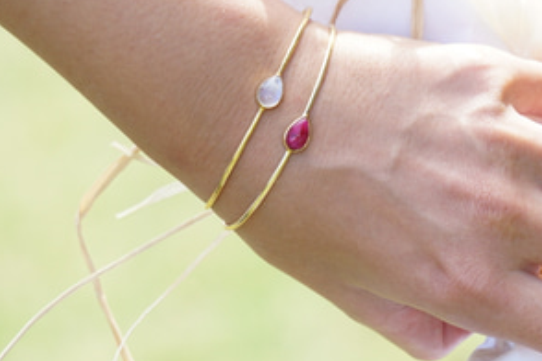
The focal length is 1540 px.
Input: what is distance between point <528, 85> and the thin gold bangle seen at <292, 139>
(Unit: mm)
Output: Best guess: 75 millimetres.
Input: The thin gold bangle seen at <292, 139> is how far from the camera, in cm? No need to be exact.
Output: Roughly 45 centimetres from the viewpoint.
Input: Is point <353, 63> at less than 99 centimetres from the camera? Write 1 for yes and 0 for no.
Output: 1
